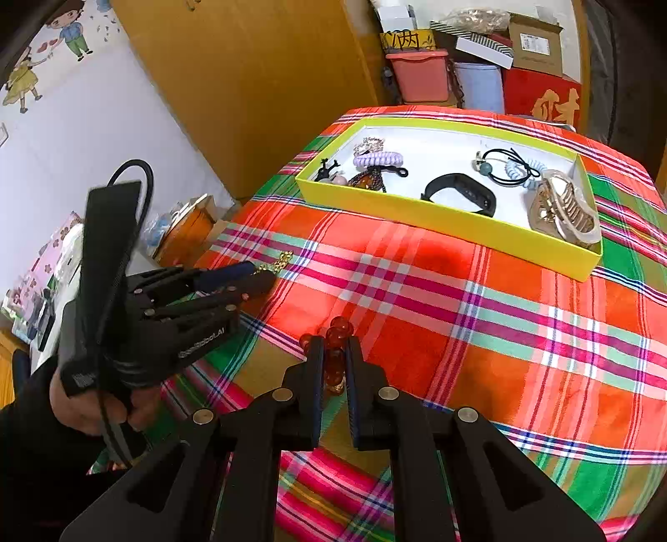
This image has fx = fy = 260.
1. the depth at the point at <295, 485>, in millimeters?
~118 millimeters.
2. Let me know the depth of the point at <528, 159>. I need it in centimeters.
~19.3 centimeters.
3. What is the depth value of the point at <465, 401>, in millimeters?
~119 millimeters.
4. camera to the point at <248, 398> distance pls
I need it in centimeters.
~16.2 centimeters.
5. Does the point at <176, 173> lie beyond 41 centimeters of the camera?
Yes.
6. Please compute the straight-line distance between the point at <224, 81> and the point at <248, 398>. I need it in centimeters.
~93.7 centimeters.
